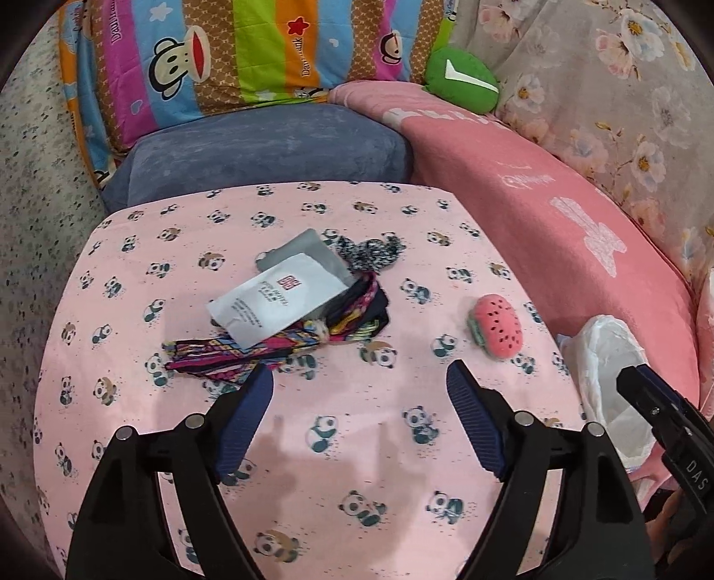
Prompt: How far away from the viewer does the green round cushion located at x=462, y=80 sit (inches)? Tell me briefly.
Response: The green round cushion located at x=462, y=80 sits about 33.7in away.

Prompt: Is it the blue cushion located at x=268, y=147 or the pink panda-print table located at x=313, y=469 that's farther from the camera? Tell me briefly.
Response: It's the blue cushion.

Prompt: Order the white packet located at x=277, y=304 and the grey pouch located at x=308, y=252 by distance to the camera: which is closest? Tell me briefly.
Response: The white packet.

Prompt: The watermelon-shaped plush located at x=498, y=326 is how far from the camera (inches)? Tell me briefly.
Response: I'd say 10.1in.

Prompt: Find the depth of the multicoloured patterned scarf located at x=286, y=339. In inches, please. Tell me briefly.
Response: I'd estimate 8.6in.

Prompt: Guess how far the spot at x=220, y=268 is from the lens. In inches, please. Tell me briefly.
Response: 11.3in.

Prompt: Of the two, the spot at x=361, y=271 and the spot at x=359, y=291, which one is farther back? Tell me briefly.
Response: I think the spot at x=361, y=271.

